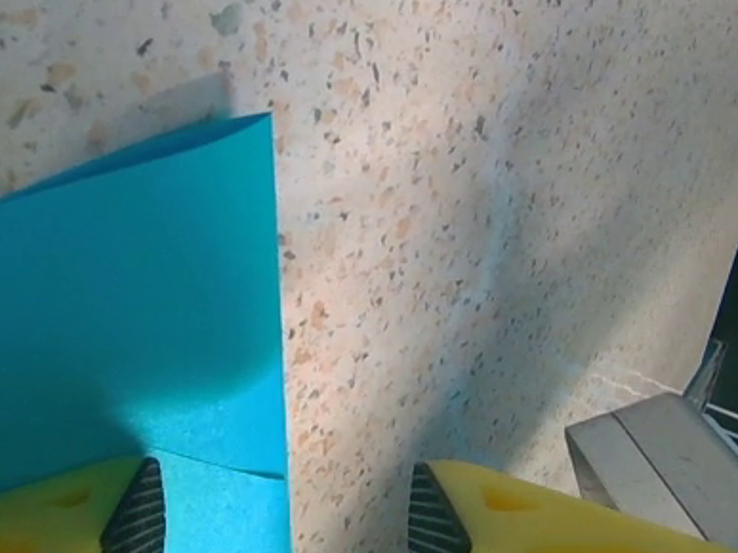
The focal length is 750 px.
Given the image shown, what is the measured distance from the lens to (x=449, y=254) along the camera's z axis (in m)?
0.152

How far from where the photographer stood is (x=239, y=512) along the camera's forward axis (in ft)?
0.383

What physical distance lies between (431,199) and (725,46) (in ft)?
0.700

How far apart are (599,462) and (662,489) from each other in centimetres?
1.2

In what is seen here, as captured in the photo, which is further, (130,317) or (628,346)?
(628,346)

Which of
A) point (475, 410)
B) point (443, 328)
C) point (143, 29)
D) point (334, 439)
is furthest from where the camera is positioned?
point (475, 410)

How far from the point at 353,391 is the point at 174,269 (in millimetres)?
60

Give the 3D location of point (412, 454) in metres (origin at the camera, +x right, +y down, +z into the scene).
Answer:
(0.009, 0.040, 0.172)

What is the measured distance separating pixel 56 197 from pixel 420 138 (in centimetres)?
7.1

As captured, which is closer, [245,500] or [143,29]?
[143,29]

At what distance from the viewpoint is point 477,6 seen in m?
0.128

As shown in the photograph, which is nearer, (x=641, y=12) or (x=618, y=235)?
(x=641, y=12)

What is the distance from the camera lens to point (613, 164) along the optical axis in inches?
8.85

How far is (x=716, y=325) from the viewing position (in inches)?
24.28

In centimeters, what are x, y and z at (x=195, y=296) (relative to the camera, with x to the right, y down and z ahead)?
(-2.1, 0.2, 9.1)

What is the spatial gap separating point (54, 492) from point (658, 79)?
21.6 centimetres

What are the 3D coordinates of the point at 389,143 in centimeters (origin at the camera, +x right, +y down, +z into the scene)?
(0.3, -2.1, 11.9)

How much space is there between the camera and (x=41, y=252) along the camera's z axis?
7.0cm

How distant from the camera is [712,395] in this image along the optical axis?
64.5 centimetres

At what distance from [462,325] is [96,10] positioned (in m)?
0.119

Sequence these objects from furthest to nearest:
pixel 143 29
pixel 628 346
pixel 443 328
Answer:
1. pixel 628 346
2. pixel 443 328
3. pixel 143 29

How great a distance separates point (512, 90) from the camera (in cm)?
15.1

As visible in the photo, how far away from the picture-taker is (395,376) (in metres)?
0.152
